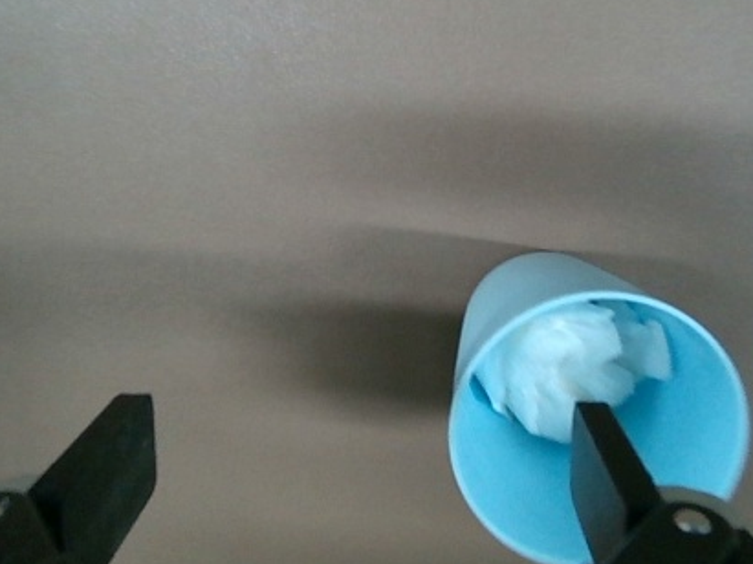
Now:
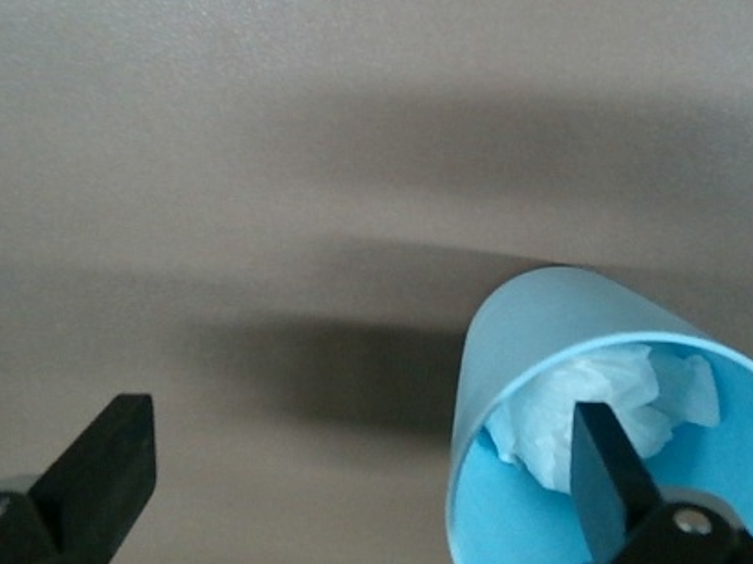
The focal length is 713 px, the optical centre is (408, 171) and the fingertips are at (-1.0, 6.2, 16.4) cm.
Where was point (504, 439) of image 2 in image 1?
[495, 391]
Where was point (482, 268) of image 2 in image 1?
[480, 253]
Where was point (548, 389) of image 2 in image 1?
[531, 345]
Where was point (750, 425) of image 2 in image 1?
[695, 377]
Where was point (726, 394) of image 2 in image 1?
[676, 352]
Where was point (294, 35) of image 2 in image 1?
[323, 56]
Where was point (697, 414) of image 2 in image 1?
[654, 370]
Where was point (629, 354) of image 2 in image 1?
[595, 315]
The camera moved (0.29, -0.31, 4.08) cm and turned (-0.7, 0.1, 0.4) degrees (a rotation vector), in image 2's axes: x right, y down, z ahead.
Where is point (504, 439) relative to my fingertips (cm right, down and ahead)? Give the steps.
Match in image 1: (495, 391)
Lens distortion: small
Corrected for the turn = (495, 391) rotated by (0.7, -0.1, -0.4) degrees = (495, 381)
Disparity in y = 381 − 439 = -58 px
Pixels from centre = 381 − 171 = 210 px
Depth = (focal length × move down − pixels from centre × move ahead) / disparity = (713 × (-0.31) − 210 × 4.08) / (-58) = (-221.03 − 856.8) / (-58) = -1077.83 / (-58) = 18.6 cm
Right of the camera = (x − centre x) × depth / focal length = (504 − 408) × 18.6 / 713 = 2.5 cm
Down from the camera = (y − centre y) × depth / focal length = (439 − 171) × 18.6 / 713 = 7.0 cm
From the fingertips = (right, down, depth) − fingertips = (2.5, 7.0, 18.6) − (-1.0, 6.2, 16.4) = (3.5, 0.8, 2.2) cm
Between the fingers? no
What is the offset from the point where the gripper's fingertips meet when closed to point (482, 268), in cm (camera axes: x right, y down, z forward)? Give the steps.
Match in image 1: (480, 253)
Lens distortion: small
Corrected for the turn = (480, 253) rotated by (0.7, -0.1, -0.4) degrees = (479, 244)
Disparity in y = 244 − 268 = -24 px
Pixels from centre = 244 − 171 = 73 px
Depth = (focal length × move down − pixels from centre × move ahead) / disparity = (713 × (-0.31) − 73 × 4.08) / (-24) = (-221.03 − 297.84) / (-24) = -518.87 / (-24) = 21.6 cm
Right of the camera = (x − centre x) × depth / focal length = (482 − 408) × 21.6 / 713 = 2.2 cm
Down from the camera = (y − centre y) × depth / focal length = (268 − 171) × 21.6 / 713 = 2.9 cm
From the fingertips = (right, down, depth) − fingertips = (2.2, 2.9, 21.6) − (-1.0, 6.2, 16.4) = (3.2, -3.3, 5.2) cm
Between the fingers? no
